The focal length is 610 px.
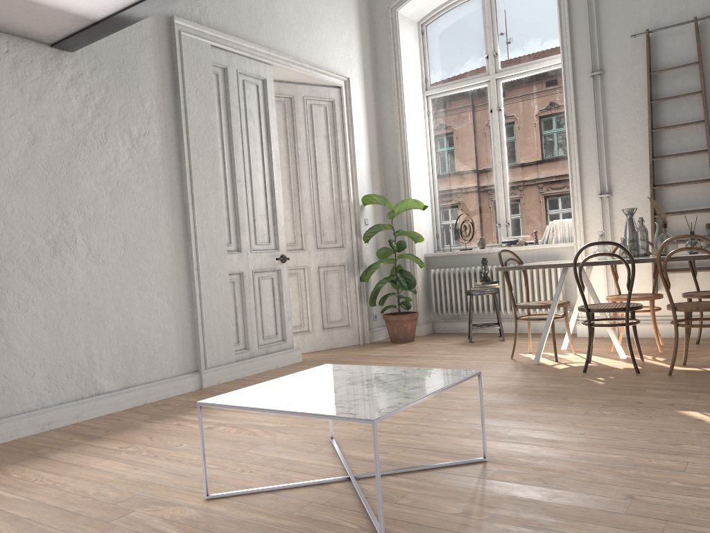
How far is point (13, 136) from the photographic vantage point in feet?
12.4

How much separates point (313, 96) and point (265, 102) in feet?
3.00

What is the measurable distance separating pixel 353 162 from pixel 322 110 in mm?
650

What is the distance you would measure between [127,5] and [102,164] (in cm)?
117

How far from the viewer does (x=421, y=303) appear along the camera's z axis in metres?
7.13

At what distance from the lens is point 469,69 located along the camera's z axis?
281 inches

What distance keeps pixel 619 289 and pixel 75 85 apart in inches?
181

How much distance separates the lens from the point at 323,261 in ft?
21.4

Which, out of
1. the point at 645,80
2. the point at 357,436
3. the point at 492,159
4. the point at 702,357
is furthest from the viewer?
the point at 492,159

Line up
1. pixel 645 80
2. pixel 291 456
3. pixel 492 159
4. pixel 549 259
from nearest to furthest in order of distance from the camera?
pixel 291 456, pixel 645 80, pixel 549 259, pixel 492 159

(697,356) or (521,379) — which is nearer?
(521,379)

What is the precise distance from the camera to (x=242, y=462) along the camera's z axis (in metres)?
2.90

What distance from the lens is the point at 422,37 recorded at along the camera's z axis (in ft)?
24.4

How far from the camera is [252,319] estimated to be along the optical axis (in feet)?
17.8

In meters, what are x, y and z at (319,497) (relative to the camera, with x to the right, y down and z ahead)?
(-0.14, 0.88, 2.39)

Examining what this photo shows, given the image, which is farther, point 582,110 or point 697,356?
point 582,110

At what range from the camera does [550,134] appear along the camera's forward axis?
6.64 metres

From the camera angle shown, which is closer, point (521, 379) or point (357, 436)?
point (357, 436)

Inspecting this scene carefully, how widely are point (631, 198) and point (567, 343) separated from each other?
153cm

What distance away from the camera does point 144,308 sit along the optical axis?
4.49 metres

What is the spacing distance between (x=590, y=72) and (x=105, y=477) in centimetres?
539

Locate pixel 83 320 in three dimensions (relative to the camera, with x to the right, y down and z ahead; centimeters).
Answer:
(-181, 32, 410)

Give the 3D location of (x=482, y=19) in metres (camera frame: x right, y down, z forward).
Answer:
(1.45, -2.88, 7.01)
